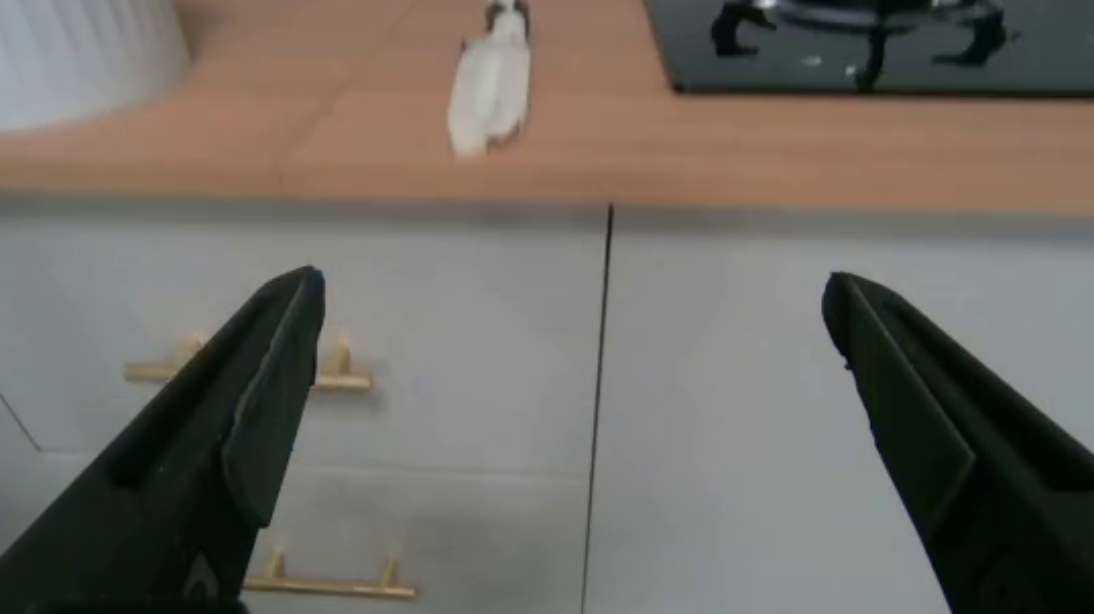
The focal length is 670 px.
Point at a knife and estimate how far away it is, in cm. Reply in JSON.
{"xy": [491, 80], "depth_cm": 32.8}
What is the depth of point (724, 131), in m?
0.324
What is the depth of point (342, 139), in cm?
31.5
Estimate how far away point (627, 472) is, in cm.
47.9
